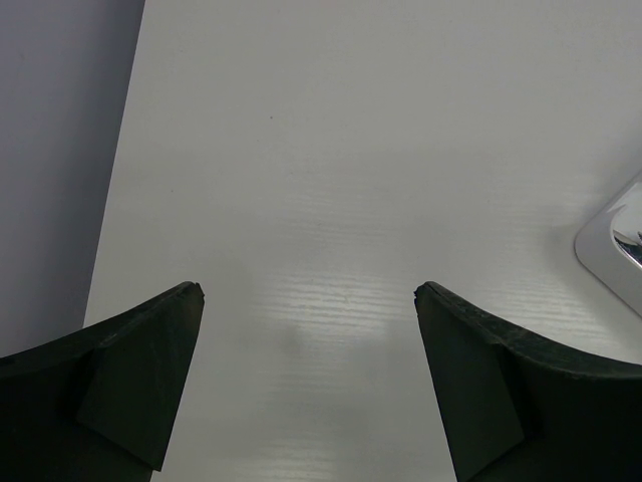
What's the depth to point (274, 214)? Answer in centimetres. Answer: Point (274, 214) sits 26.9 centimeters from the camera.
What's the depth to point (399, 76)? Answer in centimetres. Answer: Point (399, 76) sits 28.5 centimeters from the camera.
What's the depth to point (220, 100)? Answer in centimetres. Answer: Point (220, 100) sits 29.4 centimeters from the camera.
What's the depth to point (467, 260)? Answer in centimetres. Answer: Point (467, 260) sits 24.9 centimeters from the camera.
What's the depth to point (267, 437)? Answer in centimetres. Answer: Point (267, 437) sits 23.4 centimeters from the camera.
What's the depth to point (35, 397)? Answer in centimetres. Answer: Point (35, 397) sits 6.5 centimeters from the camera.
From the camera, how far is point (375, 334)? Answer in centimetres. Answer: The range from the camera to point (375, 334) is 24.3 centimeters.
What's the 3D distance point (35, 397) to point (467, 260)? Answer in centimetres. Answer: The straight-line distance between point (35, 397) and point (467, 260) is 23.2 centimeters.
